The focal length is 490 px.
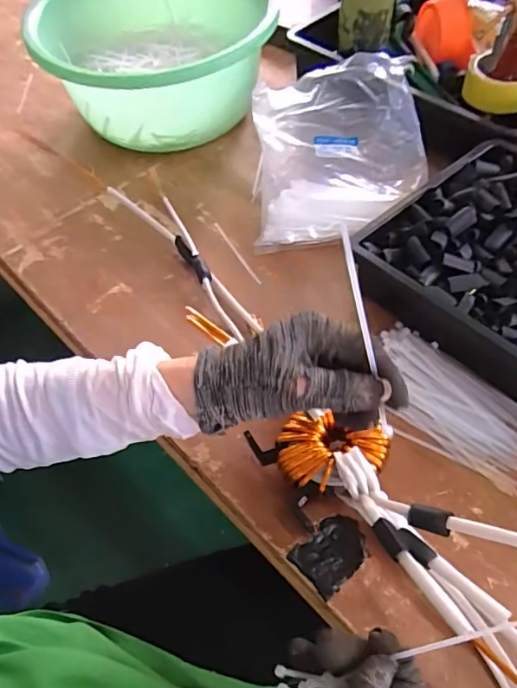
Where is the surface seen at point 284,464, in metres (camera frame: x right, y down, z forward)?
(0.023, 0.105, 0.395)

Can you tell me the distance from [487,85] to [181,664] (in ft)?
2.454

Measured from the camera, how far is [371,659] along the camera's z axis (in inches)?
10.69

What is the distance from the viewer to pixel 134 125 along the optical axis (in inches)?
27.38

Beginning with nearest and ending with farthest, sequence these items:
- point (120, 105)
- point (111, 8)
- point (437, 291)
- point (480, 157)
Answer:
1. point (437, 291)
2. point (480, 157)
3. point (120, 105)
4. point (111, 8)

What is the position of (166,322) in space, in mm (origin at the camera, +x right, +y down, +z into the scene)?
(-98, -11, 564)

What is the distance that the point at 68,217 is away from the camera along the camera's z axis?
68.2 centimetres

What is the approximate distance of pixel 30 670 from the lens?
1.200 feet

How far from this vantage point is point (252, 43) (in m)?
0.654

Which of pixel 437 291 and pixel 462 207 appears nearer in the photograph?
pixel 437 291

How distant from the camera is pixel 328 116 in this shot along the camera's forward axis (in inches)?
26.06

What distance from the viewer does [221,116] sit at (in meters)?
0.704

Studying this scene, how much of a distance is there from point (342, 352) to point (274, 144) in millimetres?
414

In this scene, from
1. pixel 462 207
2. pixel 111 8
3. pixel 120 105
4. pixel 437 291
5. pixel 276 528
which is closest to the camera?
pixel 276 528

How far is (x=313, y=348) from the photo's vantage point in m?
0.312

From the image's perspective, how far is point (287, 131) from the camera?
2.168ft

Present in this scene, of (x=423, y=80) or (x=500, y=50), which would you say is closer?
(x=500, y=50)

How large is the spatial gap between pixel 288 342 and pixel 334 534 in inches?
7.06

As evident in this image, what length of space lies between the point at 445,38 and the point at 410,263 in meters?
0.451

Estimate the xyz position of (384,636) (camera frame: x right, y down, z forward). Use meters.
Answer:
(0.081, 0.189, 0.279)

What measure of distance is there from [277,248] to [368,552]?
36.7 centimetres

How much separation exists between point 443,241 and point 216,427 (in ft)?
1.056

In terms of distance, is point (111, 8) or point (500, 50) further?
point (111, 8)
